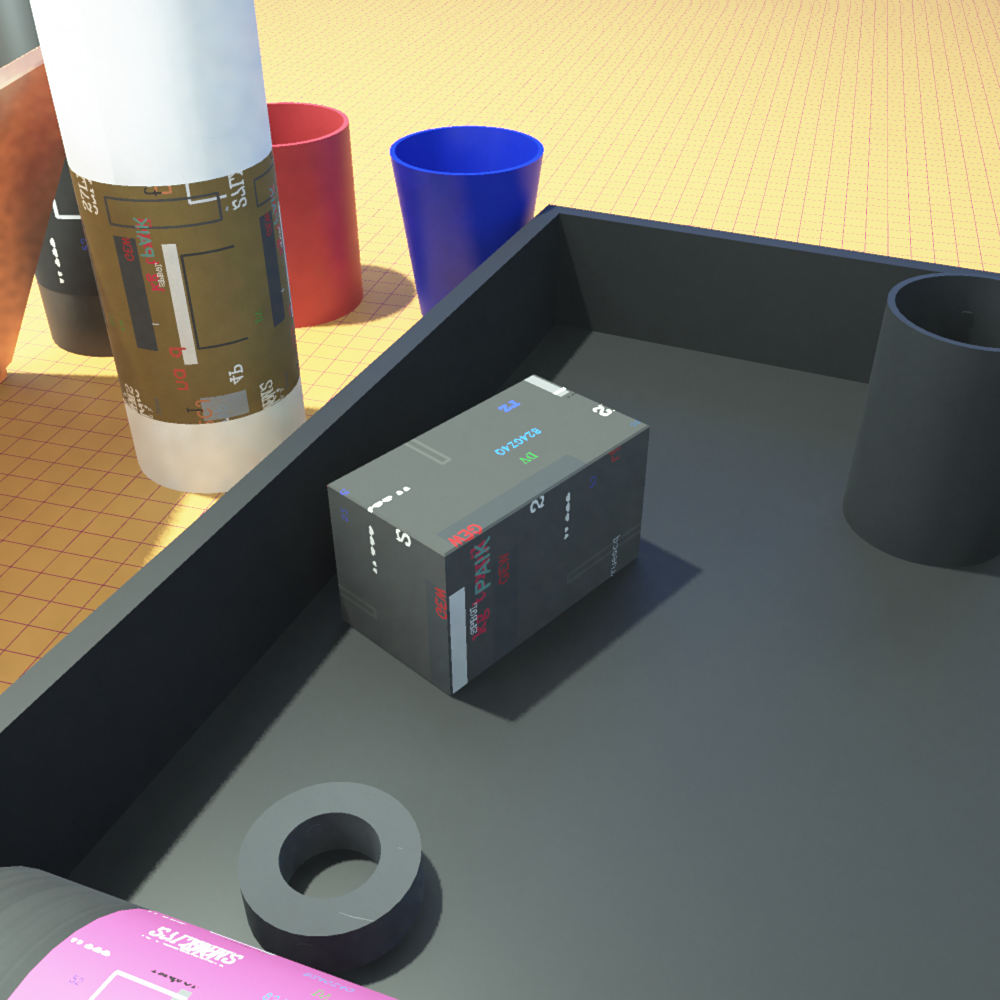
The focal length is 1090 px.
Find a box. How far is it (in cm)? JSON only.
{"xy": [488, 527], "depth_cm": 39.7}
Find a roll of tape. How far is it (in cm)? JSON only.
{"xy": [347, 917], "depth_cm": 32.5}
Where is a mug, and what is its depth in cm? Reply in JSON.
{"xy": [932, 425], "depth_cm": 45.2}
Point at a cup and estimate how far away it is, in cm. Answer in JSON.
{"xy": [462, 203], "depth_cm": 62.4}
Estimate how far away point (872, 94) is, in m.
1.112
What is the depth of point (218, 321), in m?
0.492
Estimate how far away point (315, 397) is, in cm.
61.8
